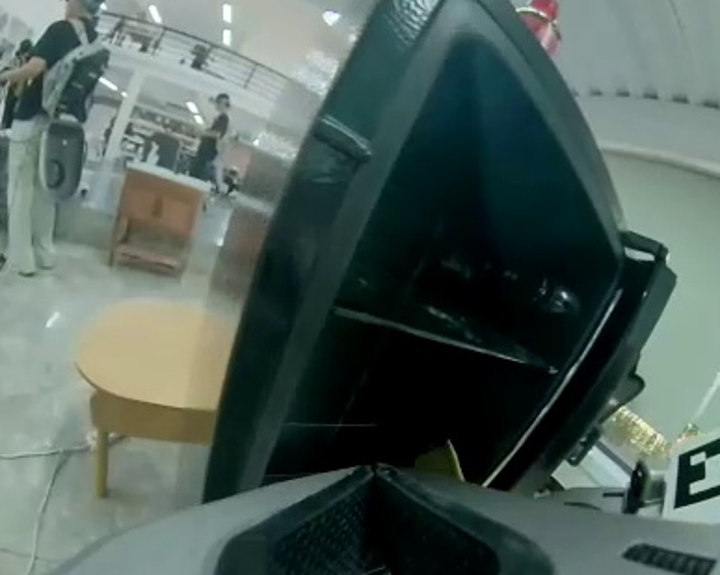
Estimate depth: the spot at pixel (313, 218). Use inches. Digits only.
4.7
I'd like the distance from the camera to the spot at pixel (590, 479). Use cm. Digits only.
117.4
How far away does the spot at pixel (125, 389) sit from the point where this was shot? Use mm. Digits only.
522
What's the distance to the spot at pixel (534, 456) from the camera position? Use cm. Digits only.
30.4
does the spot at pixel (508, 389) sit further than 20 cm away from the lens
Yes
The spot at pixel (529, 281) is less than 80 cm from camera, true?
Yes
